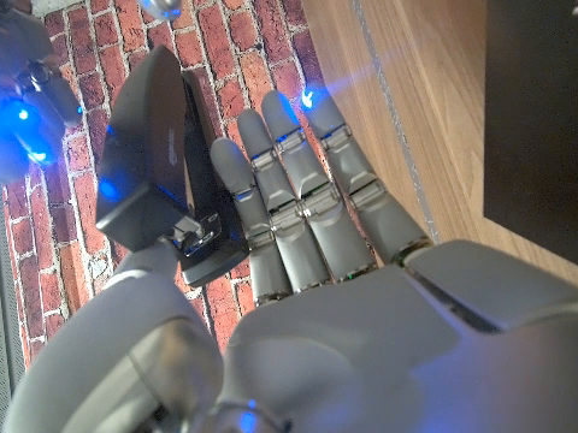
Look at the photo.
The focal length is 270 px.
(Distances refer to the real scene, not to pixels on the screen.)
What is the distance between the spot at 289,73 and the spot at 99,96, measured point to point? 47.8 centimeters.
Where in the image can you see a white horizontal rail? I can't tell, because I don't see any white horizontal rail.
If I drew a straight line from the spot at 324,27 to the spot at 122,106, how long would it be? 51.5 centimeters.
